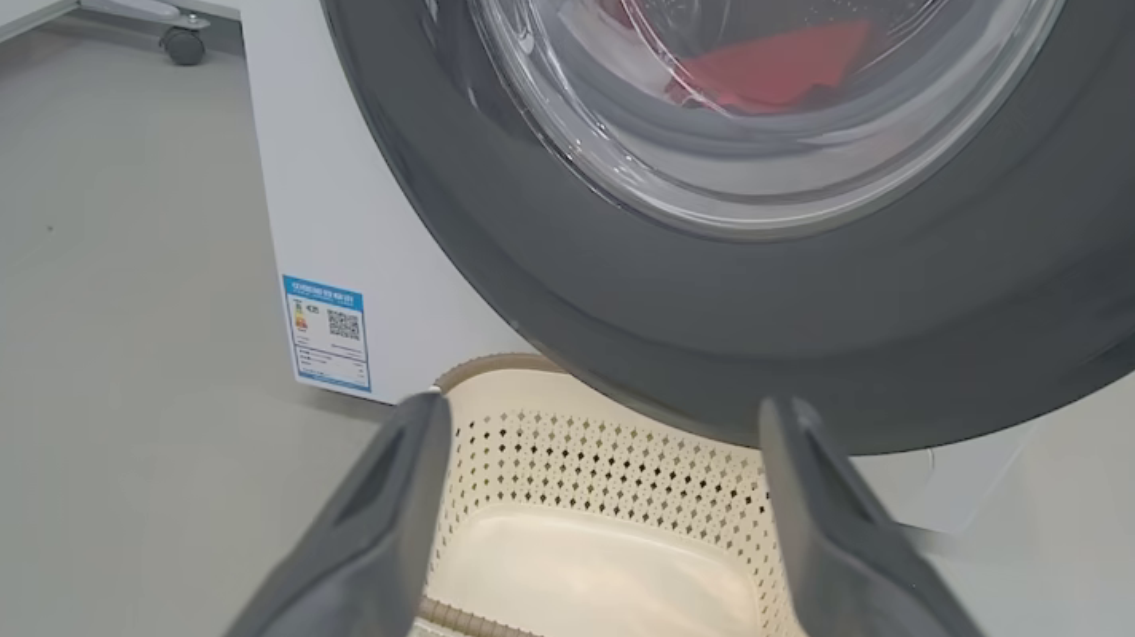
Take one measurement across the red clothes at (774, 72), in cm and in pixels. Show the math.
Real size ≈ 9.9 cm
Edge pixels: (701, 90), (859, 53)
Size in pixels = √((859 − 701)² + (90 − 53)²) = 162 px
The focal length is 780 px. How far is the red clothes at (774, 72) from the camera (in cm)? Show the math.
Distance = focal length × real size ÷ size in pixels = 780 × 9.9 ÷ 162 = 47.7 cm
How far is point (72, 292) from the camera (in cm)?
76.4
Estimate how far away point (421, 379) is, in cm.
64.1
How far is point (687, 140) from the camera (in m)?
0.492
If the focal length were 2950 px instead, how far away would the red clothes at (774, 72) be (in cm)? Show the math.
Distance = focal length × real size ÷ size in pixels = 2950 × 9.9 ÷ 162 = 180.3 cm
